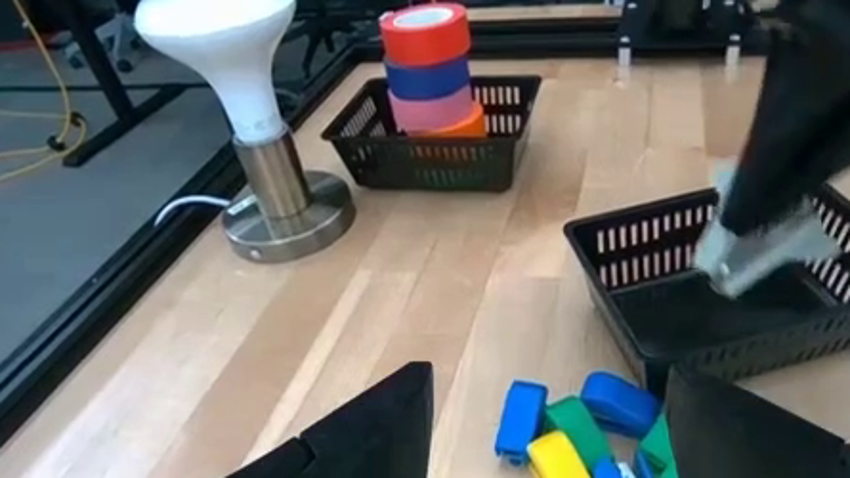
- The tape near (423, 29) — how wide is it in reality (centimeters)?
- 6.1 cm.
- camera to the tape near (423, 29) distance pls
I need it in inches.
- 16.8 in.
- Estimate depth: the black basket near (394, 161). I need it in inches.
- 19.1 in.
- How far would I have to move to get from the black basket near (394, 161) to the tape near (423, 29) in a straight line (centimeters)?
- 10.3 cm.
